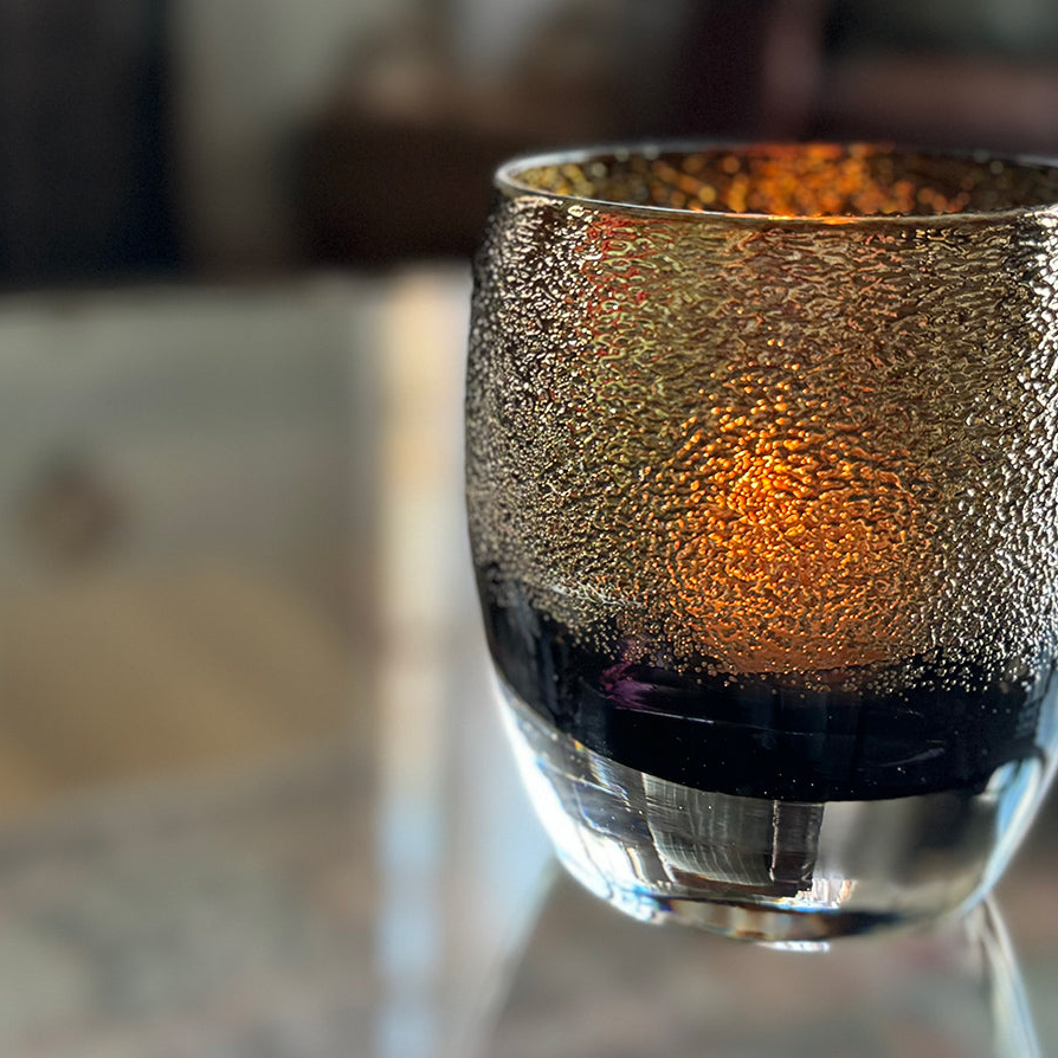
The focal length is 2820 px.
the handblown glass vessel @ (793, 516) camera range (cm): 33.0
